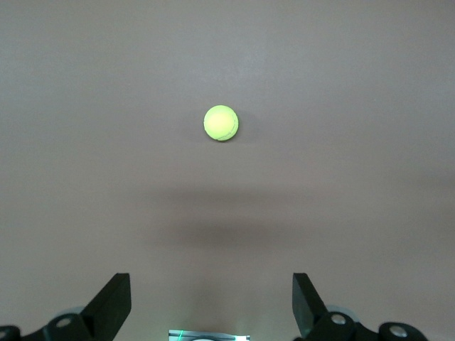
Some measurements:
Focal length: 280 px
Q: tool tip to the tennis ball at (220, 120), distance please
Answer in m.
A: 0.380 meters
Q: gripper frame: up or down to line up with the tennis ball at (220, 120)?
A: up
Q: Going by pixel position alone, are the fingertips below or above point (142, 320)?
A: above
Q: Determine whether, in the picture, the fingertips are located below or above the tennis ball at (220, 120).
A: below
